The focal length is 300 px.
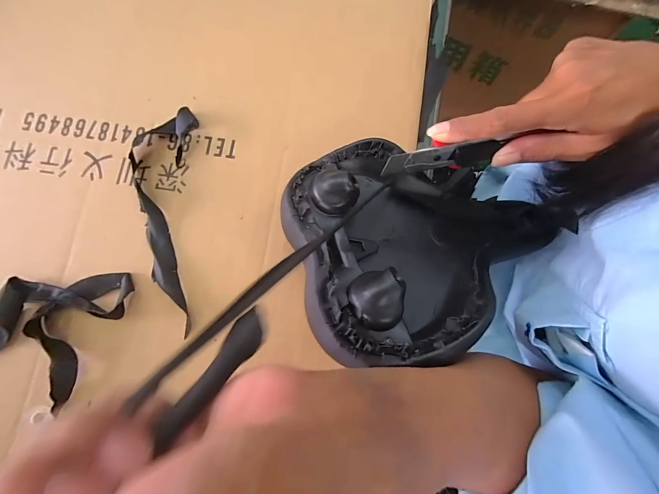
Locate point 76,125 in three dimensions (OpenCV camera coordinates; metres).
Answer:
(-0.247, -0.119, 0.293)

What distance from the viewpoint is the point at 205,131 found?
0.955 feet

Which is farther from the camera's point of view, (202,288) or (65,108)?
(65,108)

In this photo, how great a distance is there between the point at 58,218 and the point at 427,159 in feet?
1.096

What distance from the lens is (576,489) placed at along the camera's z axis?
143mm

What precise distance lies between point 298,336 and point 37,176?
292 mm

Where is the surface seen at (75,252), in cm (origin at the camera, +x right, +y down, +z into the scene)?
(-23.1, 0.5, 27.3)

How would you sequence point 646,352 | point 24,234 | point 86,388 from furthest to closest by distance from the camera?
point 24,234, point 86,388, point 646,352

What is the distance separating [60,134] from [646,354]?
0.465m

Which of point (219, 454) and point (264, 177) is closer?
point (219, 454)

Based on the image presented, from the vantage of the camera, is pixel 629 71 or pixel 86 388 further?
pixel 86 388

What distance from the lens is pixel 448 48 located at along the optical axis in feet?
2.764

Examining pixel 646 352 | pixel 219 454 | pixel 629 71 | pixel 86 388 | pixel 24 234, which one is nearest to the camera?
pixel 219 454

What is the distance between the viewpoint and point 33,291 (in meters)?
0.261

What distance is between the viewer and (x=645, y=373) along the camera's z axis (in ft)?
0.458

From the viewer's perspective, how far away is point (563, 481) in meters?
0.147

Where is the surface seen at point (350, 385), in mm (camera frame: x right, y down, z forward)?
(8, 53, 114)

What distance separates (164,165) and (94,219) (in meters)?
0.081

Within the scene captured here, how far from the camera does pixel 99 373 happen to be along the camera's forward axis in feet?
0.815

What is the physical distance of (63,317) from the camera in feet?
0.861

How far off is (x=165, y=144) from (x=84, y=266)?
13.3cm

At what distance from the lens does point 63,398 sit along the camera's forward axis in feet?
0.796

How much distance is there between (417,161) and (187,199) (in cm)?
20.7
